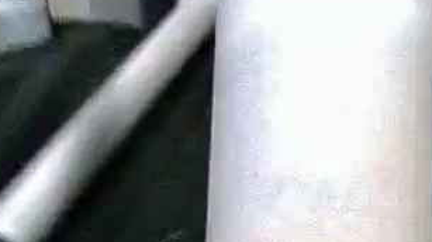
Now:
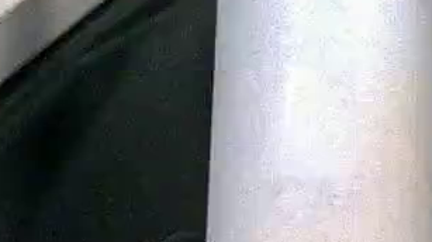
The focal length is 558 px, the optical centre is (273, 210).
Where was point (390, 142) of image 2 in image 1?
moved
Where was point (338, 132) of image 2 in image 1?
moved
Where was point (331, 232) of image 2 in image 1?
moved
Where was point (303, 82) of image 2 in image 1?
moved
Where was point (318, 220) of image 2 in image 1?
moved
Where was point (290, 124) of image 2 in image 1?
moved
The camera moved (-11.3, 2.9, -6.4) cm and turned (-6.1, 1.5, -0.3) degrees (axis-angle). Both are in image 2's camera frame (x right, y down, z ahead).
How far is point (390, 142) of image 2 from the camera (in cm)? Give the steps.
In image 1: it moved, so can't triangulate
Depth by eye ≈ 8.5 cm
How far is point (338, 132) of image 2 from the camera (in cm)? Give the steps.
In image 1: it moved, so can't triangulate
Depth by eye ≈ 8.3 cm
